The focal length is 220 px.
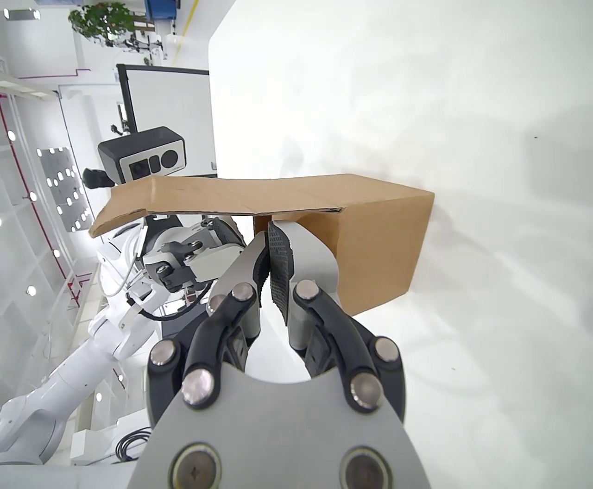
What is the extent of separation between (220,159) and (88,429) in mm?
6834

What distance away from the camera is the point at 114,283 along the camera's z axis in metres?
0.283

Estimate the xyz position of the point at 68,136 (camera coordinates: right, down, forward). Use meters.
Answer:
(-5.170, -2.334, 4.896)

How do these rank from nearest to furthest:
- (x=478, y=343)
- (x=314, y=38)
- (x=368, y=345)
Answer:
(x=368, y=345)
(x=478, y=343)
(x=314, y=38)

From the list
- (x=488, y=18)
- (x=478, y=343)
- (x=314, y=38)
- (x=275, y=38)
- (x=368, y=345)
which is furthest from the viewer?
(x=275, y=38)

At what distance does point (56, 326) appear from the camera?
467.7 cm

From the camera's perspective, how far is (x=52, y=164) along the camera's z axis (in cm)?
489.6

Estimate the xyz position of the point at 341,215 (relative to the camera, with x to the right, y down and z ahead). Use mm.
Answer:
(24, -10, 105)

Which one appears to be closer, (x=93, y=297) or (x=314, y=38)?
(x=314, y=38)

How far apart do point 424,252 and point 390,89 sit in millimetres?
118

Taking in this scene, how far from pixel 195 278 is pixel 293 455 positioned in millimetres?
157

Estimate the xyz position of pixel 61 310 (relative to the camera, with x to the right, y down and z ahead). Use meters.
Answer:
(-5.369, 1.760, 4.947)

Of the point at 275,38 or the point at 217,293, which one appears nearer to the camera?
the point at 217,293

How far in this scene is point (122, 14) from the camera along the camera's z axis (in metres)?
3.596

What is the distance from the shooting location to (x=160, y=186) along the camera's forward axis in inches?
4.07

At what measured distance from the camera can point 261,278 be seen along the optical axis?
10.7 centimetres

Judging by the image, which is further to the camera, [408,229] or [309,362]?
[408,229]

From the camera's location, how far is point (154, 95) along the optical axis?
2.288 ft

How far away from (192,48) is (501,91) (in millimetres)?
4369

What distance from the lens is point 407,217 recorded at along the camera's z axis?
0.132m

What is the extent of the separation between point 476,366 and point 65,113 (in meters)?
7.552

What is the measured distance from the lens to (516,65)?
0.297 feet

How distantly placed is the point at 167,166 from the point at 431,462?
35.9 cm
